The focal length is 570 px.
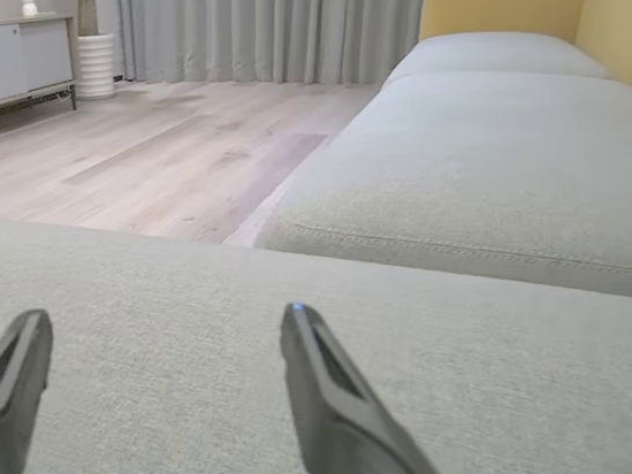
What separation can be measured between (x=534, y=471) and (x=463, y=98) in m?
1.004

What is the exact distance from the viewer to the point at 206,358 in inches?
12.20

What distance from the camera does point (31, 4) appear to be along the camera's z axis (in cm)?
278.1

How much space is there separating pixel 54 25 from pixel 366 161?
253.3 cm

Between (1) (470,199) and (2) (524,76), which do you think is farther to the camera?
(2) (524,76)

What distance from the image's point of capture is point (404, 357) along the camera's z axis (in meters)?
0.332

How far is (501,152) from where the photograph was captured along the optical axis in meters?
0.812

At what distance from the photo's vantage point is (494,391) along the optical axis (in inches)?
12.19

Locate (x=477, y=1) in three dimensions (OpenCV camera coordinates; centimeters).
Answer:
(63.4, -96.5, 265.7)

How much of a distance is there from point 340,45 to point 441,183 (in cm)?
311.4

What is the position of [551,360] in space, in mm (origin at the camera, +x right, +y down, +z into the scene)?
(124, 68, 345)

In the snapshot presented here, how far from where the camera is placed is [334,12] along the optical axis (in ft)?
11.733

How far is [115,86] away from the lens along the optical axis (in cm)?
366.6

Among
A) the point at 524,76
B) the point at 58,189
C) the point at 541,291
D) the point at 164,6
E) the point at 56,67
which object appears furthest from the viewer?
the point at 164,6

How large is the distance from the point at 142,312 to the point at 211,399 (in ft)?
0.329

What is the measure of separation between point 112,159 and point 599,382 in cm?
201.6

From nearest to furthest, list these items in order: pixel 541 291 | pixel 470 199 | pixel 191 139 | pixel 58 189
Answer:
1. pixel 541 291
2. pixel 470 199
3. pixel 58 189
4. pixel 191 139

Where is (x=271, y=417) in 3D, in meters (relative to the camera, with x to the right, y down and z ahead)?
(-0.021, 0.086, 0.272)

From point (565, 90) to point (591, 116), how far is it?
0.263 metres

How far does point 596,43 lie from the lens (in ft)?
7.011

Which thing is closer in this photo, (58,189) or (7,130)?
(58,189)

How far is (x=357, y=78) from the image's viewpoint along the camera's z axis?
3.685 metres

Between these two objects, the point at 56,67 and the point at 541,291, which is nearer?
the point at 541,291
